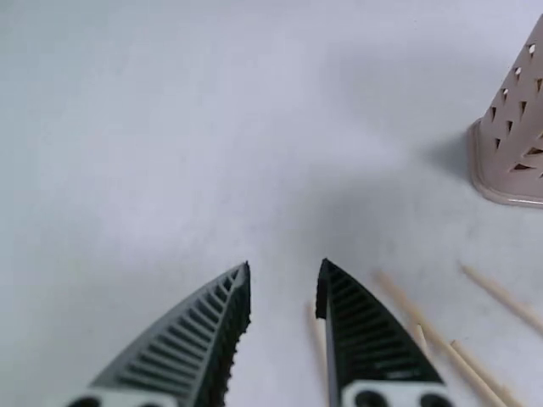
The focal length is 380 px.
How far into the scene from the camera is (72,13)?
0.384 meters

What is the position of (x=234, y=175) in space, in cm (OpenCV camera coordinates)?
(-2.7, -2.1, 27.1)

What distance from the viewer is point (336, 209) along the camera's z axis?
0.252 meters

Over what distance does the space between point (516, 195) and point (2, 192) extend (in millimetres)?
350

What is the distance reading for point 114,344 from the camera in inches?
8.58

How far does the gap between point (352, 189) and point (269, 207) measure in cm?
5.8

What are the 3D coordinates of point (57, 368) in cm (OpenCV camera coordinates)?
(-12.0, 9.1, 21.3)

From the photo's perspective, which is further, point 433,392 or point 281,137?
point 281,137

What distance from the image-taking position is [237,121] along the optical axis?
0.972 feet

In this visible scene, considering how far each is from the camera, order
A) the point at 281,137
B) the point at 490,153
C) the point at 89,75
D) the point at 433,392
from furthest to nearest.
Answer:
the point at 89,75 → the point at 281,137 → the point at 490,153 → the point at 433,392

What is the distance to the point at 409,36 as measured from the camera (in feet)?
1.094

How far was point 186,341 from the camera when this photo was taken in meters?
0.093

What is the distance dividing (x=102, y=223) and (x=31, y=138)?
4.21 inches

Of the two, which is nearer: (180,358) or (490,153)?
(180,358)

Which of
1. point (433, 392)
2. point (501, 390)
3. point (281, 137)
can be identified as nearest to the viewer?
point (433, 392)

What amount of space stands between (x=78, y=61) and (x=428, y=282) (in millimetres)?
339

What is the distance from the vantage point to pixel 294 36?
343 millimetres

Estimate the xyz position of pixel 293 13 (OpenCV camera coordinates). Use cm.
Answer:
(2.0, -17.9, 36.0)

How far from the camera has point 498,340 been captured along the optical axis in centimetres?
20.6

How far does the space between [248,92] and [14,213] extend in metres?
0.191

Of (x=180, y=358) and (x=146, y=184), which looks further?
(x=146, y=184)

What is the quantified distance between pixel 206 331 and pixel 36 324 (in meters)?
0.183

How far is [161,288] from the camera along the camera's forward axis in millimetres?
232
